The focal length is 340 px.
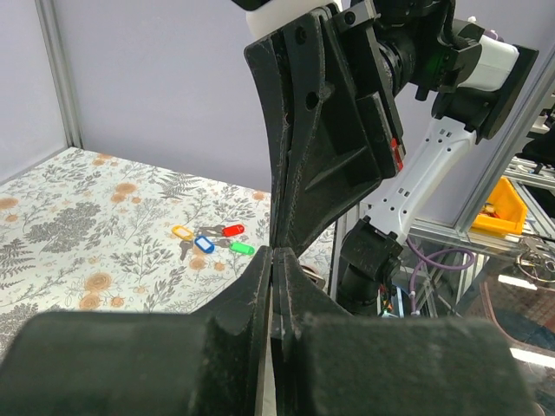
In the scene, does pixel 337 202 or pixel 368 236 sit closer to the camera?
pixel 337 202

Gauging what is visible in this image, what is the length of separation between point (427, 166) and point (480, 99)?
112mm

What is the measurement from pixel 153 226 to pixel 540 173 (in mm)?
1292

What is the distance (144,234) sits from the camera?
64.7 centimetres

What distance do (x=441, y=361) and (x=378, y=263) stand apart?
48.1 cm

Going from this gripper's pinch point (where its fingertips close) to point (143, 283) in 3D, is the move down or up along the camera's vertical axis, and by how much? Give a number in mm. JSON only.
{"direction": "down", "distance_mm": 99}

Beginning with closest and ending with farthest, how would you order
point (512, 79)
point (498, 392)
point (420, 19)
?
point (498, 392) → point (420, 19) → point (512, 79)

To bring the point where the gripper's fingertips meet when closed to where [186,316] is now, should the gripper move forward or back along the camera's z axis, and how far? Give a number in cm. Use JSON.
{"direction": "back", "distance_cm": 11.6}

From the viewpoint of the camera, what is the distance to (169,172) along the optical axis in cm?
84.2

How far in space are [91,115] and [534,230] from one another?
3.955ft

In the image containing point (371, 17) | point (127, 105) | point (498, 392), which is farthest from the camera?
point (127, 105)

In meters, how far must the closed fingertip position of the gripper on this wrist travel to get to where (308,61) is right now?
0.10

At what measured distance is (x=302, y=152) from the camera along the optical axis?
0.551 feet

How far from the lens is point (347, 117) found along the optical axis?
18.3 cm

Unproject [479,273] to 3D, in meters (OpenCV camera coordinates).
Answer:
(0.426, 0.130, 0.710)

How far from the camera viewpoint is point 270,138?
188 mm

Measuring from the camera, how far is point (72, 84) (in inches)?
32.84

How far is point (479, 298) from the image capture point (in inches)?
25.50

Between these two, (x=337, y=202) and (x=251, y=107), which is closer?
(x=337, y=202)

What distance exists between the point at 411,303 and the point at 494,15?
534 millimetres

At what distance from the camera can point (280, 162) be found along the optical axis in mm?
176

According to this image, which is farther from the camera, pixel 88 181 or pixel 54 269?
pixel 88 181

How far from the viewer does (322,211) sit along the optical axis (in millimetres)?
181

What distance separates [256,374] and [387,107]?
0.17 meters

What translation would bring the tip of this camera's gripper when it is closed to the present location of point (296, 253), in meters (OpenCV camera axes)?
(0.012, 0.002, 0.017)

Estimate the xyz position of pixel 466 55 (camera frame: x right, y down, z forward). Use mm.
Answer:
(149, -125, 265)

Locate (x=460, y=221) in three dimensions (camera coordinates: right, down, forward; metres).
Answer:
(0.439, 0.022, 0.811)
